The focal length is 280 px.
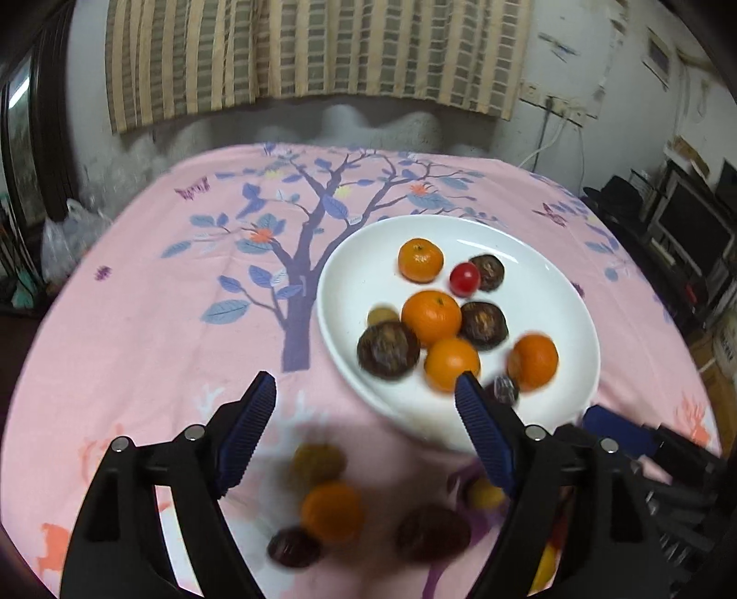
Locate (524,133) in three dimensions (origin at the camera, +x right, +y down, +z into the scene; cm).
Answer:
(60.4, -64.4, 80.6)

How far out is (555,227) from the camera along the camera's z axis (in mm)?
385

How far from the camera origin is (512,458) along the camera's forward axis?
0.211 ft

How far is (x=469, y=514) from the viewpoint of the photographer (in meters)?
0.134

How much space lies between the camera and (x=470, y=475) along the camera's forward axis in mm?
152

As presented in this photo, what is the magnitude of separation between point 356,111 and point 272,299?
82.7 cm

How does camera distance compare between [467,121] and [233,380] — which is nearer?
[233,380]

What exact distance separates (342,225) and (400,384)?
0.214 metres

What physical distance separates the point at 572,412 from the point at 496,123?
1027mm

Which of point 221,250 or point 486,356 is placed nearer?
point 486,356

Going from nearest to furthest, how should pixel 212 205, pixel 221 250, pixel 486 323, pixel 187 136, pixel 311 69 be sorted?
pixel 486 323
pixel 221 250
pixel 212 205
pixel 311 69
pixel 187 136

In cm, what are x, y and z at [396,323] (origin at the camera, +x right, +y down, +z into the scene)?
(2.2, 1.4, 19.2)

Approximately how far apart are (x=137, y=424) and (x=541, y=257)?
411 mm

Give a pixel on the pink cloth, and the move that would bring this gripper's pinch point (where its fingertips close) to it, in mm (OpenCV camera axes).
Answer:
[152,322], offset (-195, -17, 77)

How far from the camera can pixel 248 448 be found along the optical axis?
0.081 m

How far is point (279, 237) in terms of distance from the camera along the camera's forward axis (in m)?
0.306

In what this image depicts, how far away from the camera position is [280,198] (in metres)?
0.360

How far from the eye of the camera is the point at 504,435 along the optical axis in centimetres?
7.3
